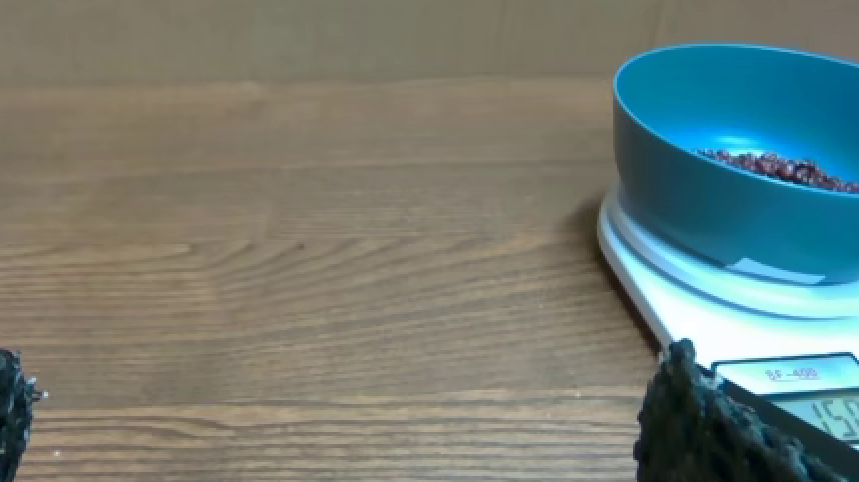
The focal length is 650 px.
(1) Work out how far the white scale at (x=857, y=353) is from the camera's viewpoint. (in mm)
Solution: 291
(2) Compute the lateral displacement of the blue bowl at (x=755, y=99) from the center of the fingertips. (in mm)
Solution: right: 251
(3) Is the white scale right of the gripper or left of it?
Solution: right
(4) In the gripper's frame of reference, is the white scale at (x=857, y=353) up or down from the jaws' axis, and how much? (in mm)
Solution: down: 135
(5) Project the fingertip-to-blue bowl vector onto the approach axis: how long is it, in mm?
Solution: 303
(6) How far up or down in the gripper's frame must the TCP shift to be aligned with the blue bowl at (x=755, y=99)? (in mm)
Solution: down: 70
